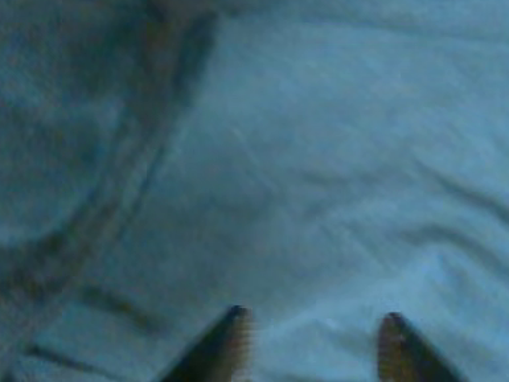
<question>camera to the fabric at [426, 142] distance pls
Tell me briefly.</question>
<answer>Depth: 0.176 metres.</answer>
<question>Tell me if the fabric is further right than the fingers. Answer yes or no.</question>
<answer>yes</answer>
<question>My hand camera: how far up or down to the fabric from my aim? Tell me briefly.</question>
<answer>That's 0.008 metres up, gripper frame.</answer>
